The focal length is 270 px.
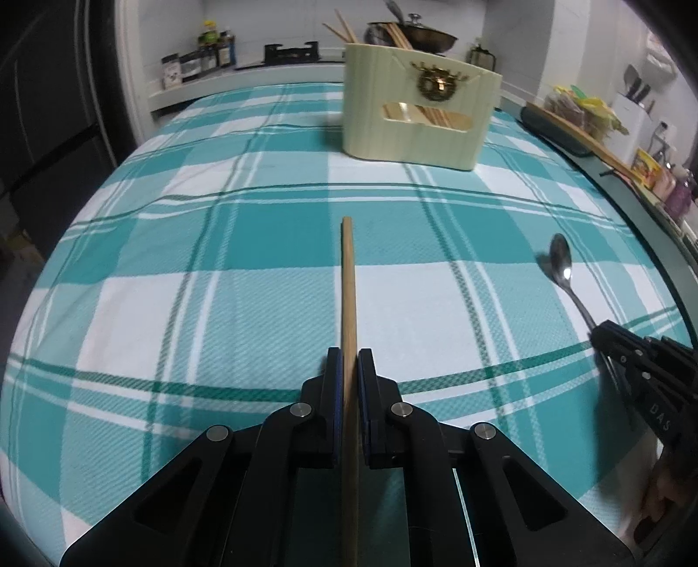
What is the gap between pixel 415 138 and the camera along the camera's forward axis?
238 millimetres

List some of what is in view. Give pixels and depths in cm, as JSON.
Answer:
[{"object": "holder", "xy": [415, 127], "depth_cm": 22.7}, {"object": "spoon", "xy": [563, 266], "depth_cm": 16.4}, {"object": "chopstick", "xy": [348, 279], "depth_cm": 15.7}, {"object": "cloth", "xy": [175, 244], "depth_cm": 17.1}]

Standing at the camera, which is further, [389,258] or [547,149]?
[547,149]

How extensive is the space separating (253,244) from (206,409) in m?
0.110

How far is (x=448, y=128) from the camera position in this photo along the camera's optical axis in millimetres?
226

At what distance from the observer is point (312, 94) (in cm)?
46.2

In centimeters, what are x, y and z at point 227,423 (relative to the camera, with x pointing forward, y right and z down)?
(10.4, -5.5, 6.2)

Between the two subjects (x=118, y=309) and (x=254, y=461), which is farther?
(x=118, y=309)

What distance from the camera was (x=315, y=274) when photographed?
0.160m

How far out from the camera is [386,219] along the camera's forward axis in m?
0.197

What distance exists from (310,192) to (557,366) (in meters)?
0.226

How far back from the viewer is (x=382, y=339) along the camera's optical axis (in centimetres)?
13.6

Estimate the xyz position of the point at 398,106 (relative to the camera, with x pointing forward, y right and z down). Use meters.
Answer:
(0.221, 0.052, -0.182)

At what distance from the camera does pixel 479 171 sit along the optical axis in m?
0.274

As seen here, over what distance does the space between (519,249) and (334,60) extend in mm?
775

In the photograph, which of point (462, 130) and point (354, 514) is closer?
point (354, 514)

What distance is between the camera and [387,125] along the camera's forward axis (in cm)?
22.7

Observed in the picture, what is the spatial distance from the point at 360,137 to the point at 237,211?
0.143 metres
